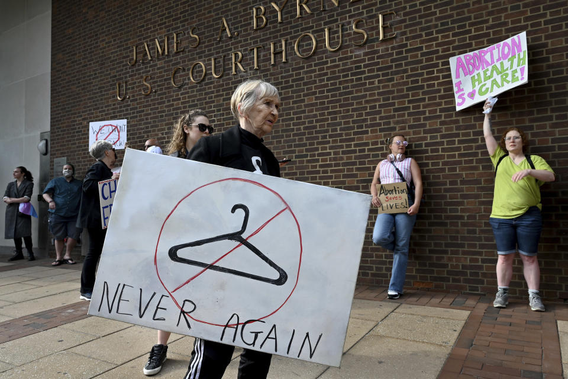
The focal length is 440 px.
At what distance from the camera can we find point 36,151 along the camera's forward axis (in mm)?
9539

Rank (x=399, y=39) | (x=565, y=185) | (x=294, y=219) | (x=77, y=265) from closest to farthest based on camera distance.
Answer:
(x=294, y=219)
(x=565, y=185)
(x=399, y=39)
(x=77, y=265)

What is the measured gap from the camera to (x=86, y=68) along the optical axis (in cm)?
866

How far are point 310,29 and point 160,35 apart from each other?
3085 millimetres

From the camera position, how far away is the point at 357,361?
9.72 feet

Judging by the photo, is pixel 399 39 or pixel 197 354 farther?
pixel 399 39

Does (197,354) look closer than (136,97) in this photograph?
Yes

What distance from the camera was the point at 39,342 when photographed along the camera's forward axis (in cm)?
348

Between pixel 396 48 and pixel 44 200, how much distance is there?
24.7ft

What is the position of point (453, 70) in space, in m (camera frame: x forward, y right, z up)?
(4.93, 1.92, 1.35)

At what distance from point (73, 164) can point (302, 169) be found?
524 cm

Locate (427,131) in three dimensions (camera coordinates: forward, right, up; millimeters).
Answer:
(5102, 1683, 683)

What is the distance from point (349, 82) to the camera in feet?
18.6

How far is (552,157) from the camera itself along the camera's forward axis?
441 cm

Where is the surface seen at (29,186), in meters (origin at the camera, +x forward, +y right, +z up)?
(8.92, -5.22, 0.07)

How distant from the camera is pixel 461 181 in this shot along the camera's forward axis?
193 inches

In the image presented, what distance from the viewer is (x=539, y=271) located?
4.27 m

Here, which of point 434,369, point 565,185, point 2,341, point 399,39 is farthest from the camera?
point 399,39

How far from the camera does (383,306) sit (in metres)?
4.43

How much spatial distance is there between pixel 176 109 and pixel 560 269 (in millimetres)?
5940

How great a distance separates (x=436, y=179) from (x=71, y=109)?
24.2ft

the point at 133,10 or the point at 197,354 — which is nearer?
the point at 197,354

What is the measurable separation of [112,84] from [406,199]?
20.2ft
